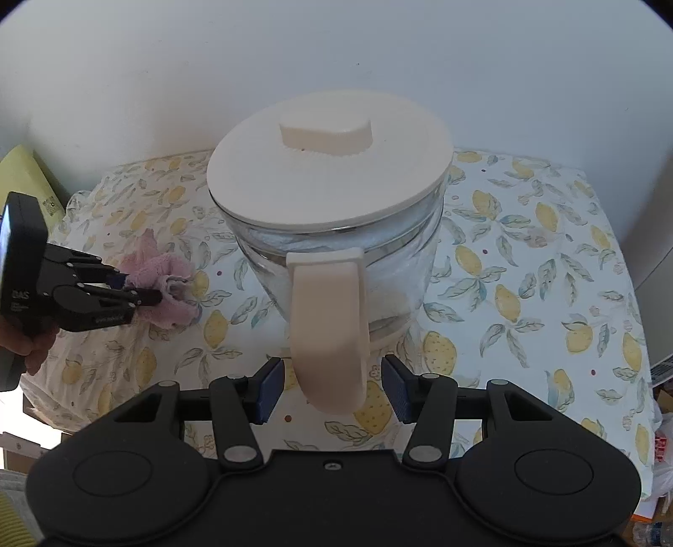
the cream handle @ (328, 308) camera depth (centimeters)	13.6
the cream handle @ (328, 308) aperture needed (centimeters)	3.5
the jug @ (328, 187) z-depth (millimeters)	141
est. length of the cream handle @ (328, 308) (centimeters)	7.9
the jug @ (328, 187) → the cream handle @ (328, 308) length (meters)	0.057
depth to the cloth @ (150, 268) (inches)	11.2
